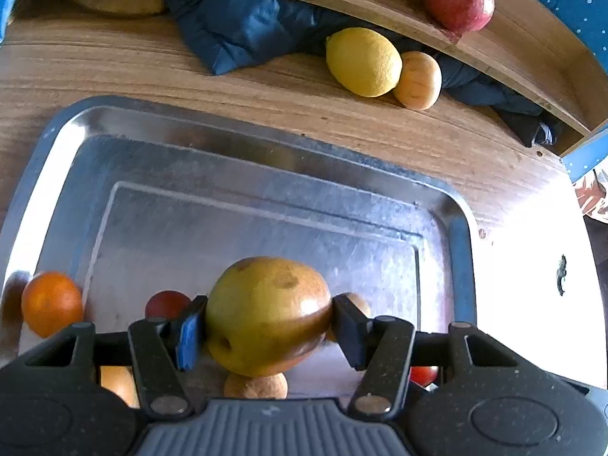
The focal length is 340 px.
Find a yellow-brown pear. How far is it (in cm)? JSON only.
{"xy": [268, 314], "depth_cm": 11.9}
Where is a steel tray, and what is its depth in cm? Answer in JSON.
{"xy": [220, 139], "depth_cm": 19.8}
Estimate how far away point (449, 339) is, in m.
0.082
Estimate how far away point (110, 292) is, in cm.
15.6
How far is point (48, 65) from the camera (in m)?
0.198
